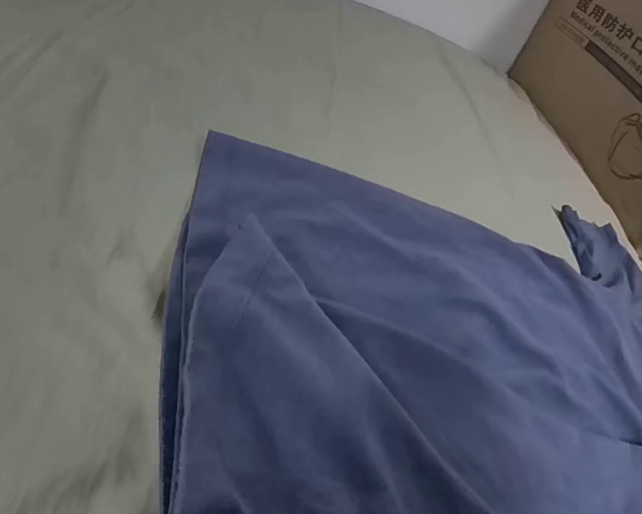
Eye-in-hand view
Operator: closest to cam between the spot at (286, 115) and the spot at (477, 137)?
Robot: The spot at (286, 115)
Operator: The spot at (142, 378) or the spot at (478, 288): which one is nearer the camera?
Robot: The spot at (142, 378)
Operator: What's the z-distance of the spot at (435, 308) from the camera? Round it. Write numbers in words.
Robot: Twenty-six centimetres
Operator: Which one's nearer, the spot at (235, 188) or the spot at (77, 307)?
Robot: The spot at (77, 307)
Operator: Estimate the real-world distance between the spot at (142, 378) and the spot at (477, 137). Round it. Write numbers in words.
Robot: Fifty-one centimetres
